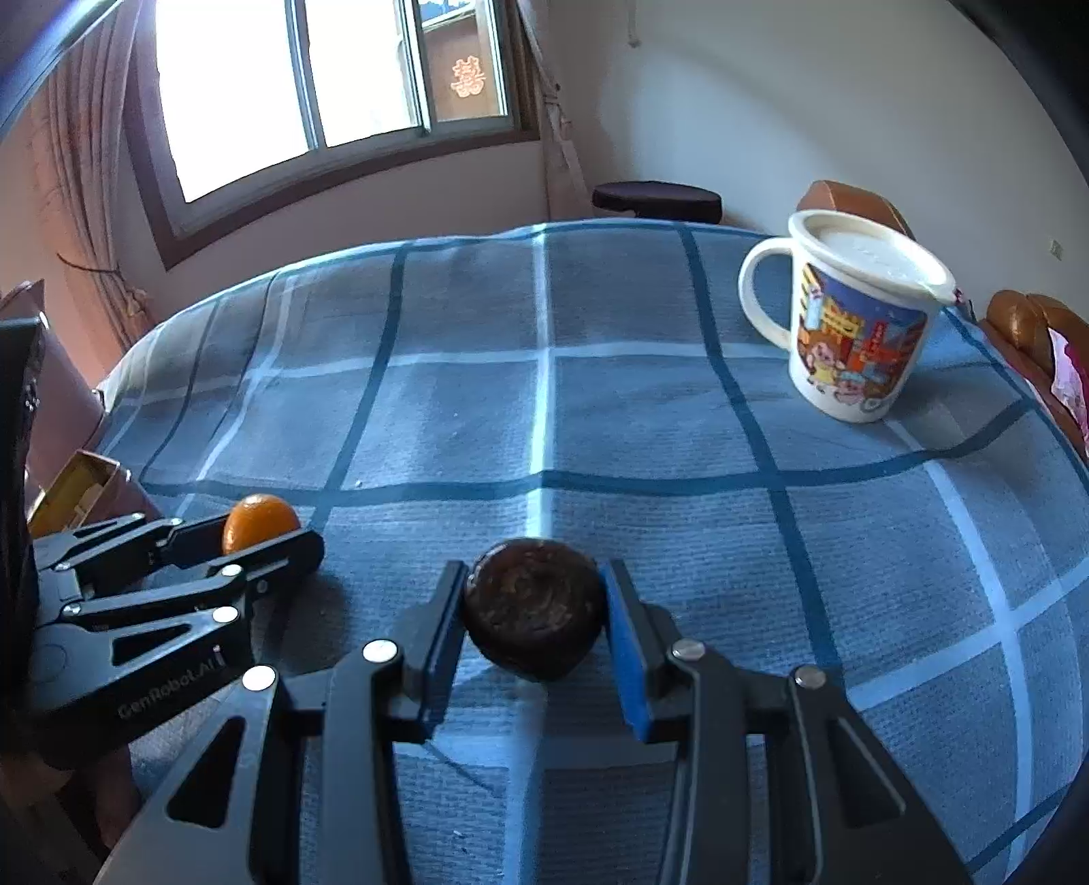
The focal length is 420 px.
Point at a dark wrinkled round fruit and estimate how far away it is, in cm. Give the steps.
Pixel: (531, 597)
Opposite edges: (469, 574), (596, 637)
Size in pixels = √((596 − 469)² + (637 − 574)²) = 142 px
Physical size ≈ 3.7 cm
Distance = focal length × physical size / size in pixels = 420 × 3.7 / 142 = 10.9 cm
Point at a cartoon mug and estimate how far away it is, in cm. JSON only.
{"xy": [844, 318], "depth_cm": 14.4}
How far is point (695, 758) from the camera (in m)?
0.049
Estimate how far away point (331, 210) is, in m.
1.064
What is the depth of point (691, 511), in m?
0.157
